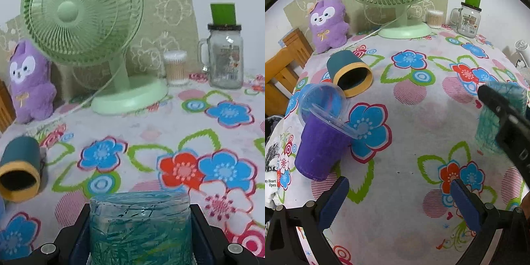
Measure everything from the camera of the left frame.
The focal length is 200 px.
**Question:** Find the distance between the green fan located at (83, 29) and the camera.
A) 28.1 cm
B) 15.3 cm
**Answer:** A)

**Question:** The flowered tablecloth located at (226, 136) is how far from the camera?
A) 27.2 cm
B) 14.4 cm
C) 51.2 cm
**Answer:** A)

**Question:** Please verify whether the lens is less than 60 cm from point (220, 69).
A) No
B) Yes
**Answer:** B)

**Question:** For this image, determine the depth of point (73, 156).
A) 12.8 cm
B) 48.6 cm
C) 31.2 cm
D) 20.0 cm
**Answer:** C)

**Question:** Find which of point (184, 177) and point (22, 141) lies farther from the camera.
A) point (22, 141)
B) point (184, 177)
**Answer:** A)

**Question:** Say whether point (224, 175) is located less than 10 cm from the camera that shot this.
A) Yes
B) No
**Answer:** B)

